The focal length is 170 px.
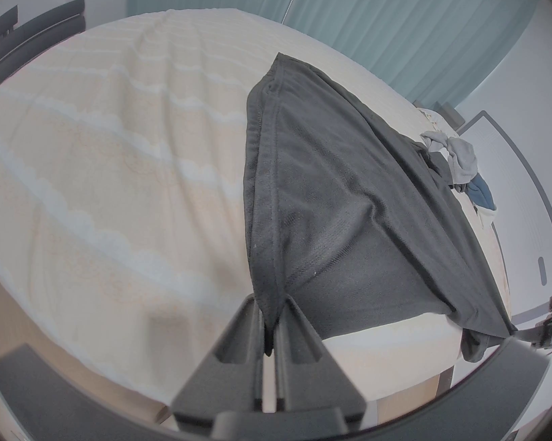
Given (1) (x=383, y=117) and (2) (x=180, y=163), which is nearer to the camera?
(2) (x=180, y=163)

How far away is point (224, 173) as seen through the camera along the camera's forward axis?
0.123m

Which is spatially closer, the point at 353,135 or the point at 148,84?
the point at 148,84

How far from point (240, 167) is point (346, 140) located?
0.134 metres

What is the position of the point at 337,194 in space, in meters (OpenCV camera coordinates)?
(0.053, -0.021, 0.143)

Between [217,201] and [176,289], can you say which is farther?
[217,201]

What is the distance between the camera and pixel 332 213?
5.23 inches

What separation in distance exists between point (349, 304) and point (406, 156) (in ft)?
0.834

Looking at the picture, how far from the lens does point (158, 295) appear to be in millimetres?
80

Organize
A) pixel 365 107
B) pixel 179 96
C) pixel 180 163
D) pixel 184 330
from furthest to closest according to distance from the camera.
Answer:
pixel 365 107
pixel 179 96
pixel 180 163
pixel 184 330

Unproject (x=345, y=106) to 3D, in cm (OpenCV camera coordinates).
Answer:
(10.7, -16.9, 22.2)

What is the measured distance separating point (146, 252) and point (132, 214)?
2.7 cm

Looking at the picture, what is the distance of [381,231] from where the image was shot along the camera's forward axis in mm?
150

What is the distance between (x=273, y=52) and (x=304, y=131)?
1.016 ft

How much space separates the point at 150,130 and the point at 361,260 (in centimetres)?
20.1

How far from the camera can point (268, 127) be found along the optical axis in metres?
0.144

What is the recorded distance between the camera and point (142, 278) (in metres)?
0.079

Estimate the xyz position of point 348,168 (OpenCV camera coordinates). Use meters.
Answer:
(0.070, -0.050, 0.159)

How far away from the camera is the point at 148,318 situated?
0.074m

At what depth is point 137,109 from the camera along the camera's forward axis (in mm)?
112

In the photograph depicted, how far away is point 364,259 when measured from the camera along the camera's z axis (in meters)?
0.132

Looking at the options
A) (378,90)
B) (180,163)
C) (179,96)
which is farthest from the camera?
(378,90)

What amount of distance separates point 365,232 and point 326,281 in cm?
5.9
